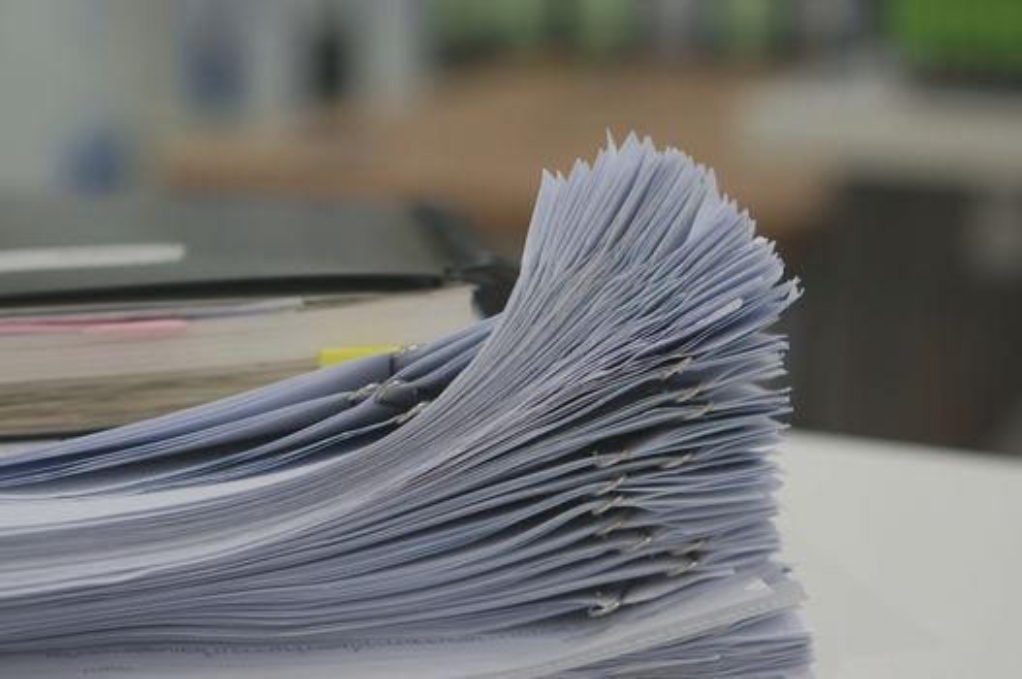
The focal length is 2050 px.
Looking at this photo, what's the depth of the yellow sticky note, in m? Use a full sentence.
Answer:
The distance between the camera and the yellow sticky note comes out to 0.639 meters.
